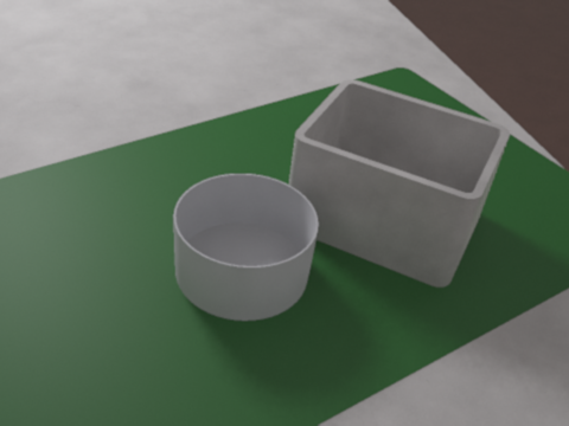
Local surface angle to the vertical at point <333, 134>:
1 degree
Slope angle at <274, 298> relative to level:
88 degrees
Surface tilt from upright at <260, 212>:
2 degrees
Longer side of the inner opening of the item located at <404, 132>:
12 centimetres
